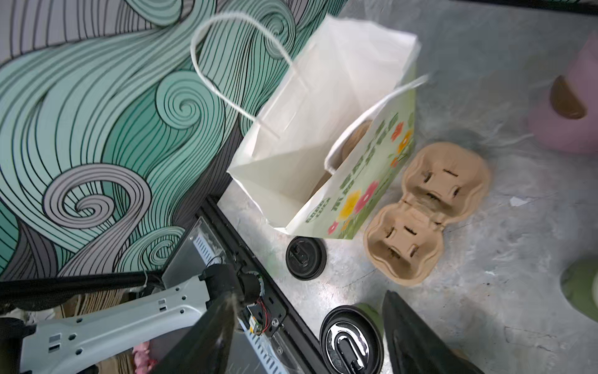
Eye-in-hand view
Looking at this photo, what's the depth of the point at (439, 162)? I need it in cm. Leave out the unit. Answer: 35.3
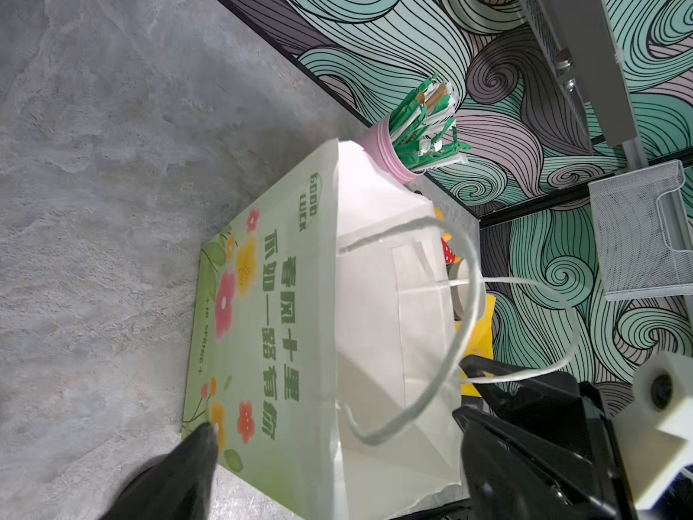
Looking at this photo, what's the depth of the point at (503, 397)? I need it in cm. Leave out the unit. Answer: 24.9
